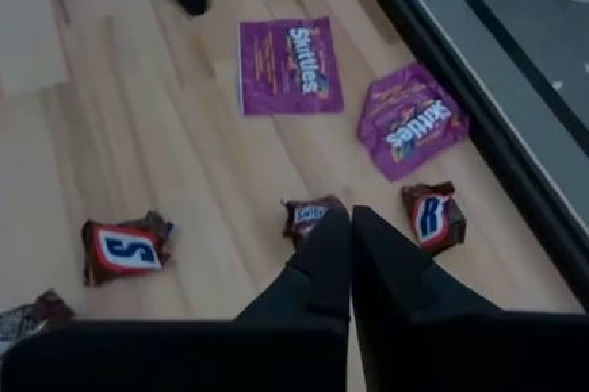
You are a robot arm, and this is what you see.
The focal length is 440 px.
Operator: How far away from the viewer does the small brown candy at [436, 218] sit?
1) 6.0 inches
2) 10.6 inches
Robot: 2) 10.6 inches
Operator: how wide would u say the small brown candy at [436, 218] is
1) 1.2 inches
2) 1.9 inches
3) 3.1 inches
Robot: 1) 1.2 inches
